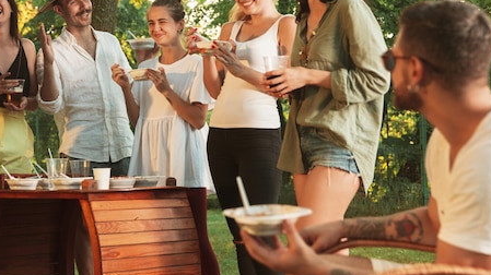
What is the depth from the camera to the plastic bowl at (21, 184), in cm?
471.1
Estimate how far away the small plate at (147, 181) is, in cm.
458.6
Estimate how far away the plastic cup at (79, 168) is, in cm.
470.3
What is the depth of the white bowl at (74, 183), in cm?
459.8
